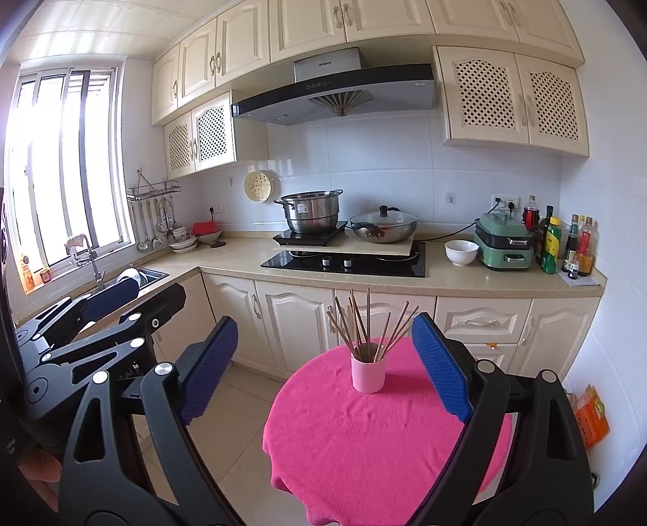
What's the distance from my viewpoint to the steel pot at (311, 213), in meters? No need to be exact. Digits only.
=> 1.15
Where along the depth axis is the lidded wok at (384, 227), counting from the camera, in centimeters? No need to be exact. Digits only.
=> 100
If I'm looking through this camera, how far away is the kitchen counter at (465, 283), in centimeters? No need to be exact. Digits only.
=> 81
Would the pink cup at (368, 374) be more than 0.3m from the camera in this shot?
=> yes
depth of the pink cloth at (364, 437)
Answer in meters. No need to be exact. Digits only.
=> 0.40
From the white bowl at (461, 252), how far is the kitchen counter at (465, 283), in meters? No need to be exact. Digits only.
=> 0.15
